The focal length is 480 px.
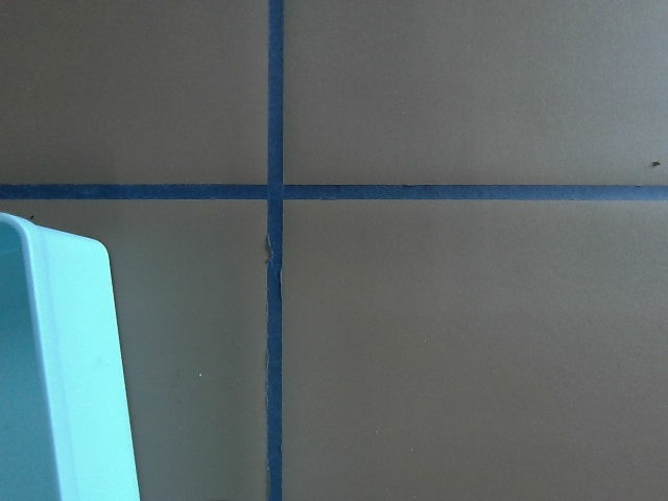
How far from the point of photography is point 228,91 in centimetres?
31.6

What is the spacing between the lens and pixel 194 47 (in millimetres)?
315

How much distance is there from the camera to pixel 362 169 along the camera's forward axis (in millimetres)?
319

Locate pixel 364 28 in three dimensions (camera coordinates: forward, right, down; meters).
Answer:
(0.318, 0.019, -0.145)

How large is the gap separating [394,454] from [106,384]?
0.607ft

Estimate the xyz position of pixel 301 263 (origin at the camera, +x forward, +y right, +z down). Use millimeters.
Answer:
(319, -23, 10)

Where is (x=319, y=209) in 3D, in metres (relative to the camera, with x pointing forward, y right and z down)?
(0.319, -0.010, -0.026)

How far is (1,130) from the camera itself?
0.312 meters

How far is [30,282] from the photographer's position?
207mm

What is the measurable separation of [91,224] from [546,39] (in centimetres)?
32.5

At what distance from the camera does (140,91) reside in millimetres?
315

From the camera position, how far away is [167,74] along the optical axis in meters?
0.315

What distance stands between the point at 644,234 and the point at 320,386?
0.240 metres

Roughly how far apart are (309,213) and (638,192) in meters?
0.222

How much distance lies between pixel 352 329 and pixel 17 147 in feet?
0.816

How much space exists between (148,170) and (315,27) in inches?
5.68

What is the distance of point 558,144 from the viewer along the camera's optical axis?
32.3cm

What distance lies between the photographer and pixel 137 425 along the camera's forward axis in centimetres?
31.7
